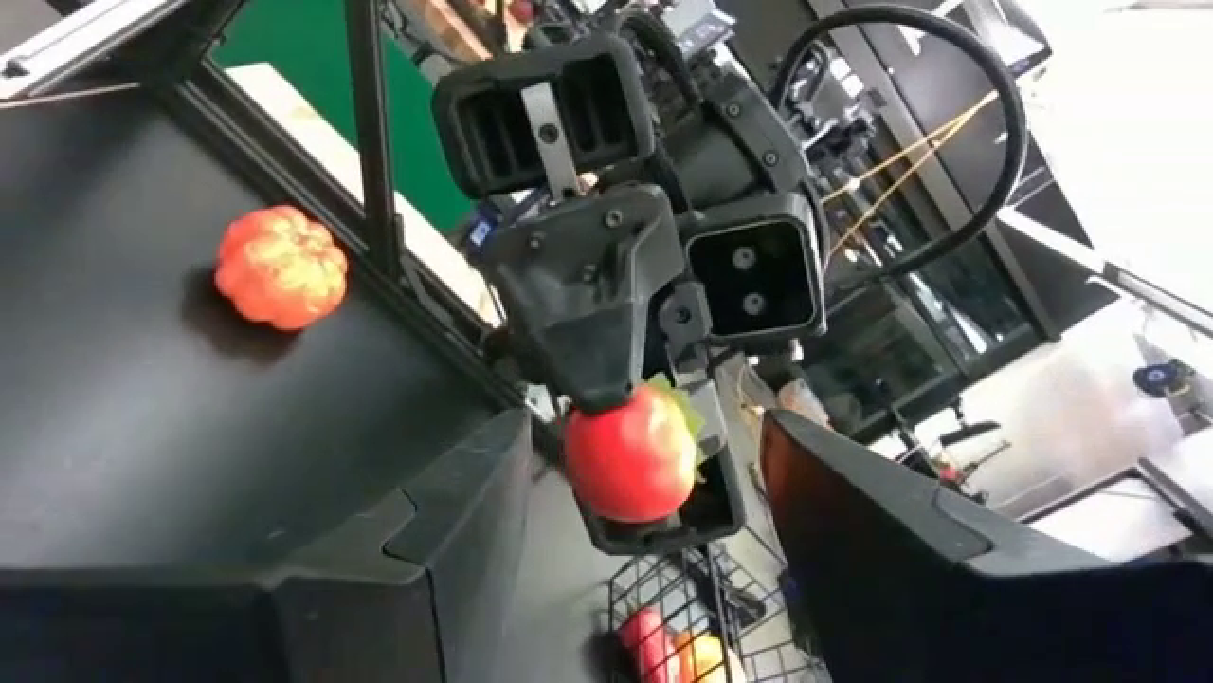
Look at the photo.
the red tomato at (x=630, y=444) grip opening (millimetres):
32
